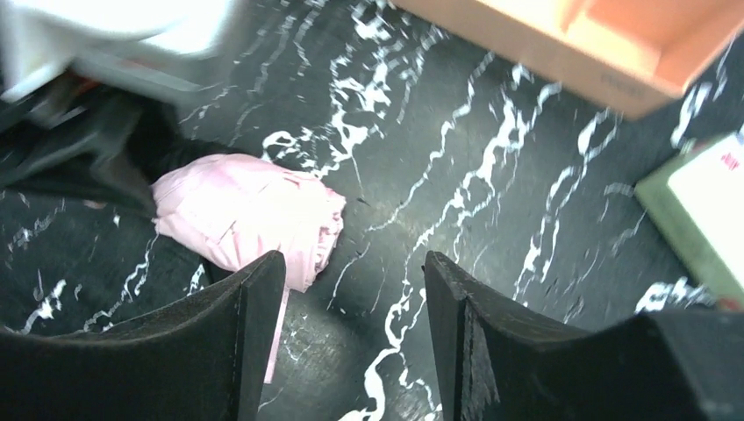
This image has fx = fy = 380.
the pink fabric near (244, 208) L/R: left
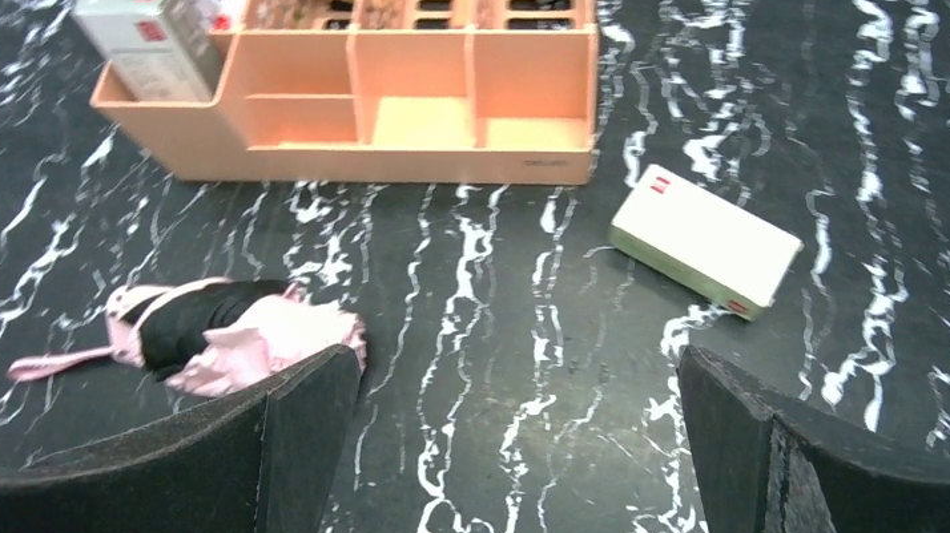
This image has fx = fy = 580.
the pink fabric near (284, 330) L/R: left
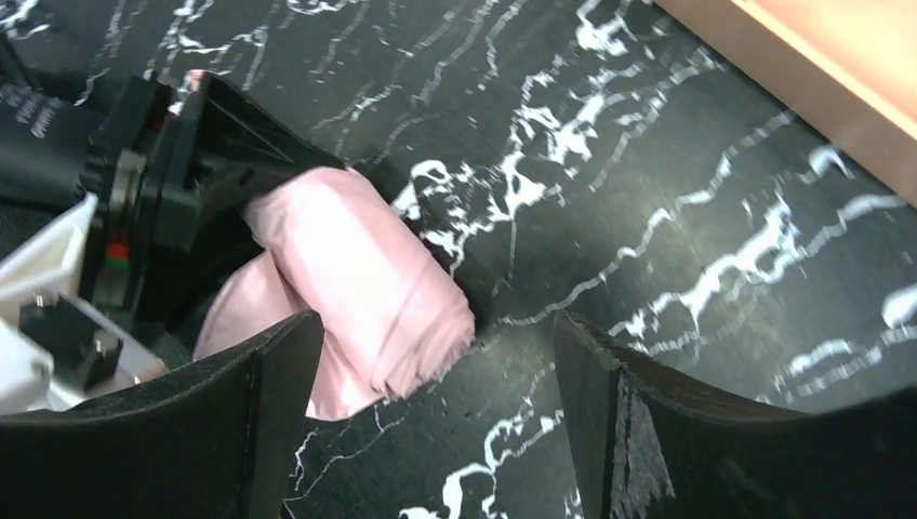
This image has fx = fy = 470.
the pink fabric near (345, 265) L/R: left
